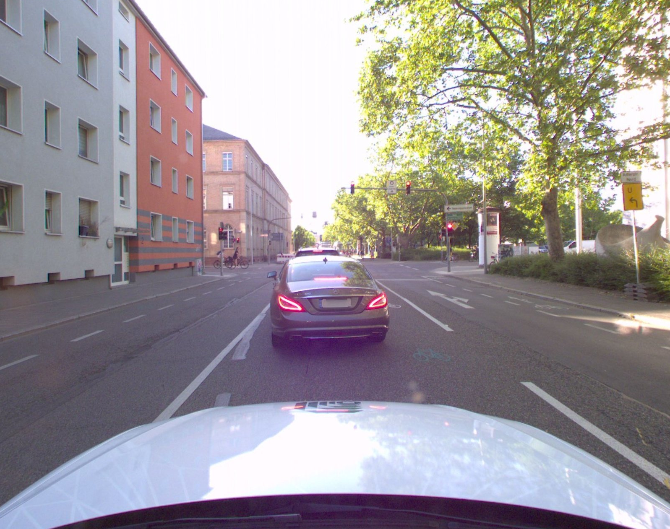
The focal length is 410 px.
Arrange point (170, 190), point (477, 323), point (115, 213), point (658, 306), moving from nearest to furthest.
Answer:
point (477, 323), point (658, 306), point (115, 213), point (170, 190)

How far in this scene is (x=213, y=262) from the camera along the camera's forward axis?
36988 mm

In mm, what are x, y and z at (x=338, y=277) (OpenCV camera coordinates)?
(39, 185, 6326)

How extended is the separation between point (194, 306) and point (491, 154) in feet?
52.3

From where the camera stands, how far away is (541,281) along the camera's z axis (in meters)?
17.2

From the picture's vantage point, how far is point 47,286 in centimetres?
1242

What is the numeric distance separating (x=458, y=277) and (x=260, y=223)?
36699mm

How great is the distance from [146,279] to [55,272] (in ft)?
22.4

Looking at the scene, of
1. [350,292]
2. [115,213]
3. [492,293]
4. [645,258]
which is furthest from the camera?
[115,213]

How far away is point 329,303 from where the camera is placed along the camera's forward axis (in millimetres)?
5863

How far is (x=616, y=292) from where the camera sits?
12787 millimetres

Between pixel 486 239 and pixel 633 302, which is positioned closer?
pixel 633 302

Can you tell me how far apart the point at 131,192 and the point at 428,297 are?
13.4 metres

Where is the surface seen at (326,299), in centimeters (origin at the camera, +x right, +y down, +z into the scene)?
(-14, 49, 585)

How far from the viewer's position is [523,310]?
10.4 metres

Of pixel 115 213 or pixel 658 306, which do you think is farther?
pixel 115 213

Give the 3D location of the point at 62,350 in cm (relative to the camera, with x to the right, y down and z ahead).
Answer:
(-456, 140, 669)

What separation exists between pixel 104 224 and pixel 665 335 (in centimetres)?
1679

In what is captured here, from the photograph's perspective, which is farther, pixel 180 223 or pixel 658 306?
pixel 180 223

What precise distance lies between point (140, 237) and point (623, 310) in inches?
703

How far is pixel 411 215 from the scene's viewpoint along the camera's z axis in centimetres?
5307

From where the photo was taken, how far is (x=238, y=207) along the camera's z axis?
44077 mm

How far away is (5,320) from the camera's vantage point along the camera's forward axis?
9.25 meters
